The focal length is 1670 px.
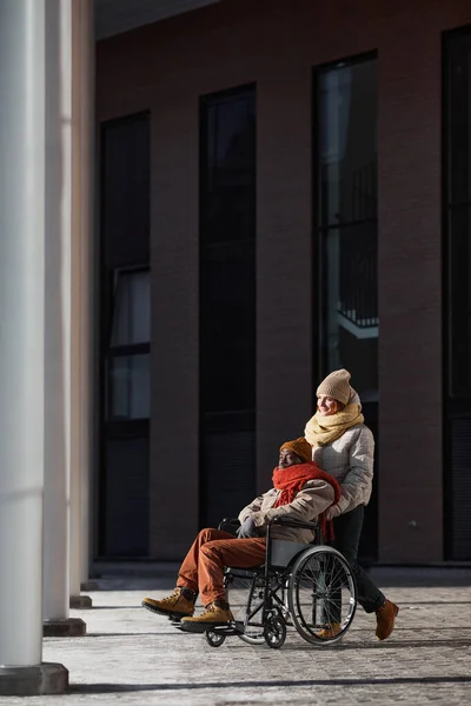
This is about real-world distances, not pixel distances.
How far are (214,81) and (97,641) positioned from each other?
1972 centimetres

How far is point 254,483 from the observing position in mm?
28422

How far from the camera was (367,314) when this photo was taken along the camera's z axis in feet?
87.6

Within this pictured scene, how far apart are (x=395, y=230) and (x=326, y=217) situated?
1.75 m

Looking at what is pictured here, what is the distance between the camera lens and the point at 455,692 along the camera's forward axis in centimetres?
815

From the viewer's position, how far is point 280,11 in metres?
28.6

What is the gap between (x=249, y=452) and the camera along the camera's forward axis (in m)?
28.7

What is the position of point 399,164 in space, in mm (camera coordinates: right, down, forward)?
(2581, -2970, 26250)

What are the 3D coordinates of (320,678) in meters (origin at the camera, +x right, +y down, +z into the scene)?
(0.45, 1.73, 8.85)

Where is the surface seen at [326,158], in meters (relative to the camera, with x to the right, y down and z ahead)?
(1.51, -3.23, 27.70)

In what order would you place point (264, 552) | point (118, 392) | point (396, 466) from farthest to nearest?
point (118, 392), point (396, 466), point (264, 552)

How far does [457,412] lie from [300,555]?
49.5ft

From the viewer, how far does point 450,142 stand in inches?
1017

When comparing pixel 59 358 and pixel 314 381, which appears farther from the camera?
pixel 314 381

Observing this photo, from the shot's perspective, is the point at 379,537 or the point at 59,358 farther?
the point at 379,537

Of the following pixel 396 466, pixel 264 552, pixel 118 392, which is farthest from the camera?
pixel 118 392

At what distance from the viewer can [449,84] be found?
25891mm

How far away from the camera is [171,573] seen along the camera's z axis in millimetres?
26094

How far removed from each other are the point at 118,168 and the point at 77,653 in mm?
22263

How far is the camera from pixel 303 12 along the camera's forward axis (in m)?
28.2

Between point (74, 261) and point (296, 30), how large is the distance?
46.6 feet

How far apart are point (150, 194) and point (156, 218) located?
54cm

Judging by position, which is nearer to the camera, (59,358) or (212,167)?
(59,358)
